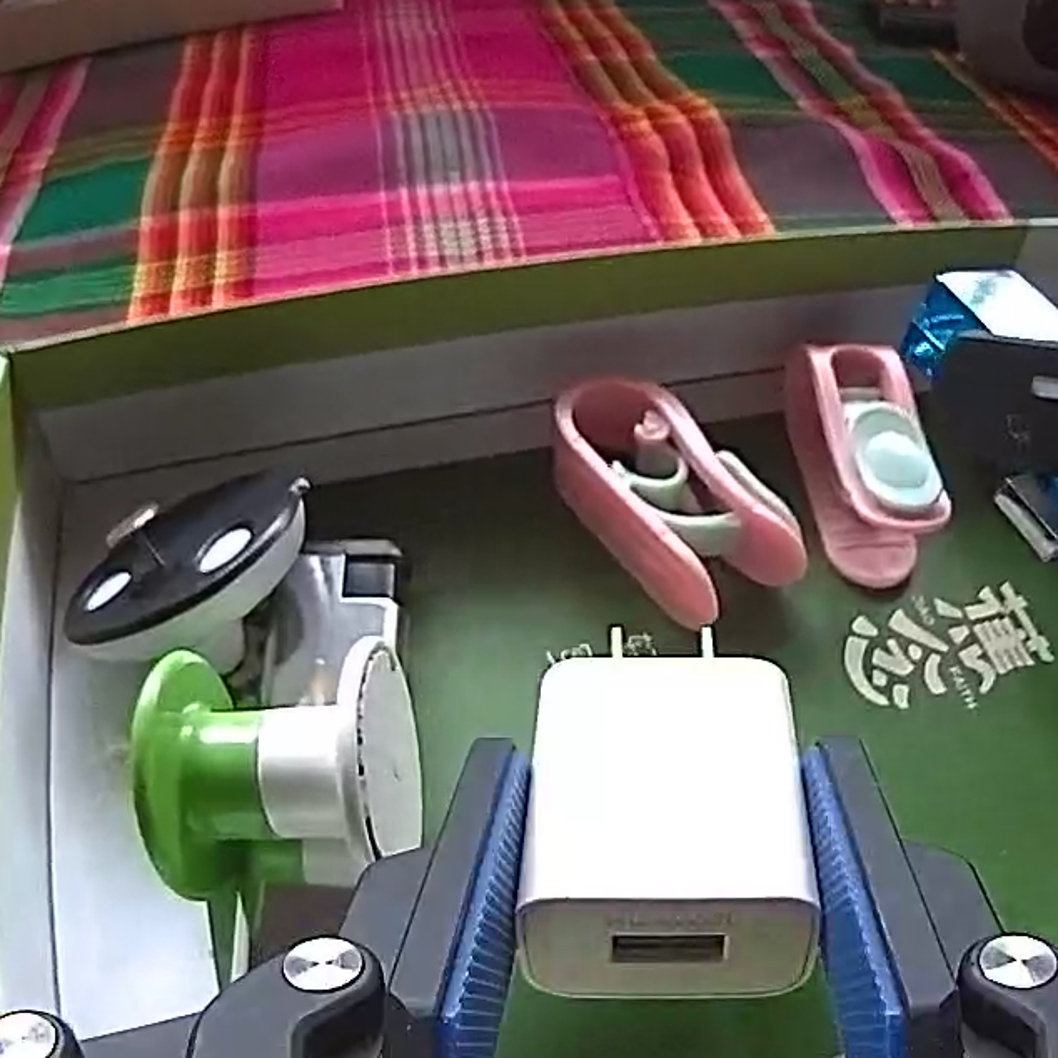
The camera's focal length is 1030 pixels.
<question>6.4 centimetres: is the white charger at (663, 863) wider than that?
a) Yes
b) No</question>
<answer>b) No</answer>
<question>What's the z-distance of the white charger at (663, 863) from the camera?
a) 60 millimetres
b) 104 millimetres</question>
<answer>b) 104 millimetres</answer>
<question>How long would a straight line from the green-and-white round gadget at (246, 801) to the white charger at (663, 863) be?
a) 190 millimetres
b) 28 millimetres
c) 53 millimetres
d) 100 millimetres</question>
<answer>c) 53 millimetres</answer>
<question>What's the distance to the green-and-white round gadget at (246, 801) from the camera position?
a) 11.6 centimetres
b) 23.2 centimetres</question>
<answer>a) 11.6 centimetres</answer>
